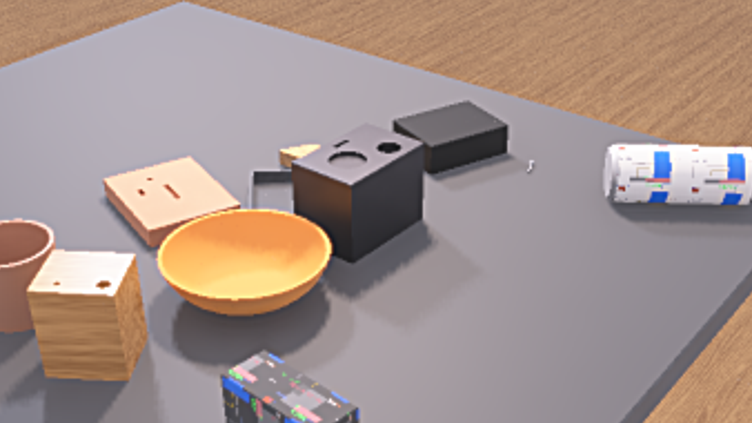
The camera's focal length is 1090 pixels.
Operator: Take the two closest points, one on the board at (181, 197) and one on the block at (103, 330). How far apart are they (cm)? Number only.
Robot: 13
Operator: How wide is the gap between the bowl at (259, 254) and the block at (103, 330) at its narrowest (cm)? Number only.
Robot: 3
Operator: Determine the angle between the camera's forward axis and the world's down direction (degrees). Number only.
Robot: 61
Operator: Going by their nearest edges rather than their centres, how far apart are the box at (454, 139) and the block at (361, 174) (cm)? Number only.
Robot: 7
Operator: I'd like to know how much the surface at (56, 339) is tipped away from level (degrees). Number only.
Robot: 90
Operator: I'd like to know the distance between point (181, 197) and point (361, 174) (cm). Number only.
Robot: 19
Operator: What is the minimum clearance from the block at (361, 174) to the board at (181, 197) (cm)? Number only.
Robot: 6
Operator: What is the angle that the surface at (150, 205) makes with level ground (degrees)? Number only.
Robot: 1
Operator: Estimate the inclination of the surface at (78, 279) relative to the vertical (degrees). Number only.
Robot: 90
